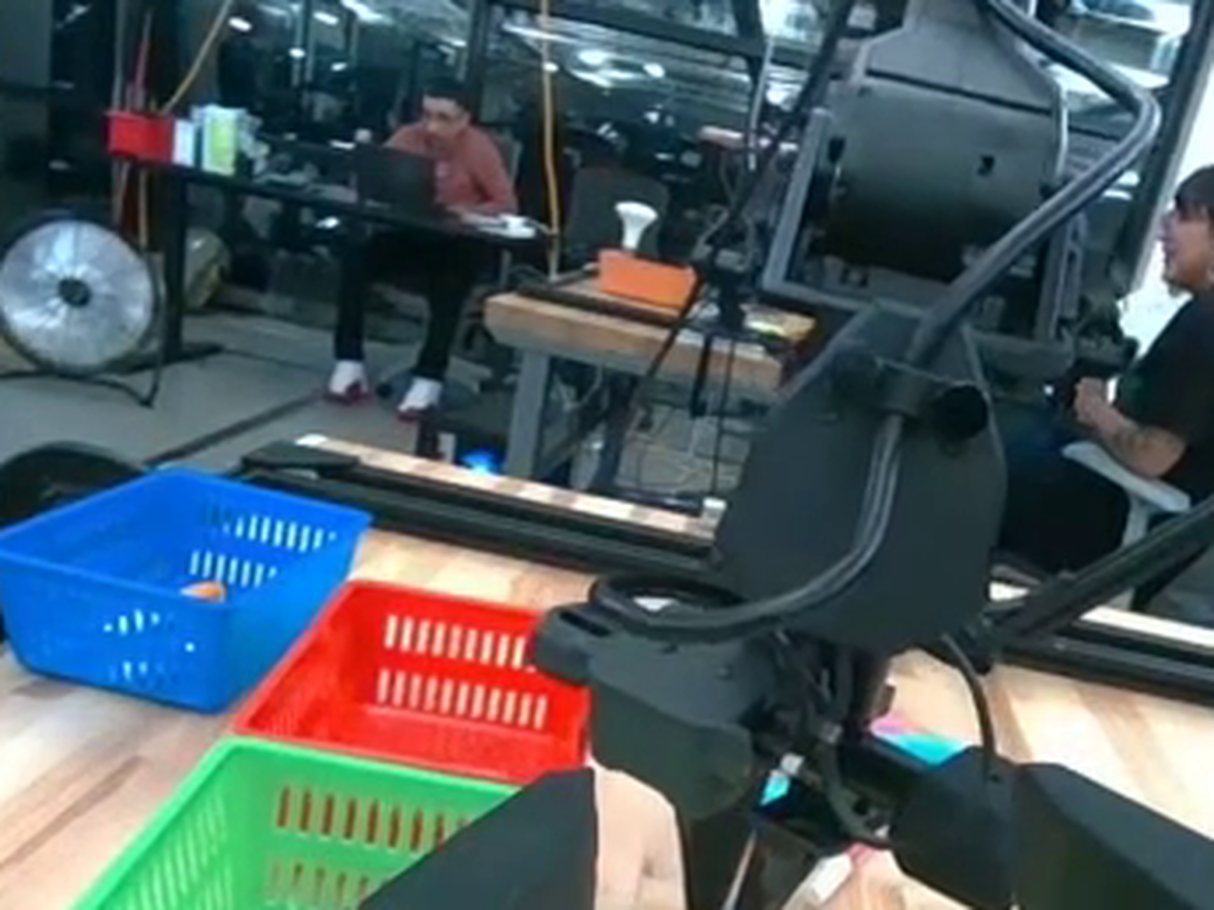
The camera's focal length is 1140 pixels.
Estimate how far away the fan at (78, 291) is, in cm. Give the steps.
Actual size ~ 50.2 cm
Edges: (25, 358), (121, 238)
Size in pixels = sqrt((121 - 25)**2 + (358 - 238)**2) = 154 px
Distance = focal length * actual size / size in pixels = 1140 * 50.2 / 154 = 371.6 cm
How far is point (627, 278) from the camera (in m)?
2.038
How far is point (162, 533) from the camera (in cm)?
57.3
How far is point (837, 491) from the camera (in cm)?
25.2
